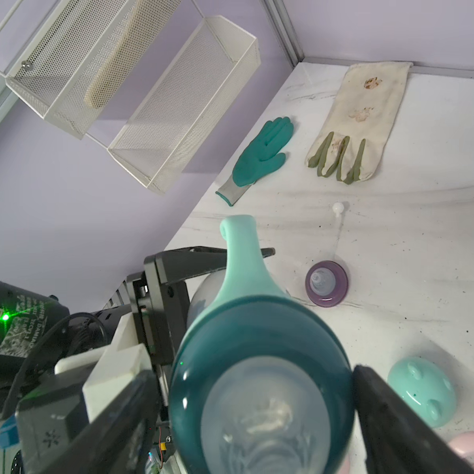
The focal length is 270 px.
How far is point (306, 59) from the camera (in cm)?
70.8
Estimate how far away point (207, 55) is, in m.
0.564
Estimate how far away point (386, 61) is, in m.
0.527
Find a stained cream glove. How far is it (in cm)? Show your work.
Position in the image: (350, 142)
Edge pixels: (336, 177), (380, 62)
Apparent size = √((380 - 336)² + (177 - 62)²) = 123 px
Real size ≈ 24.7 cm
Depth = focal length × real size / apparent size = 270 × 24.7 / 123 = 54.2 cm
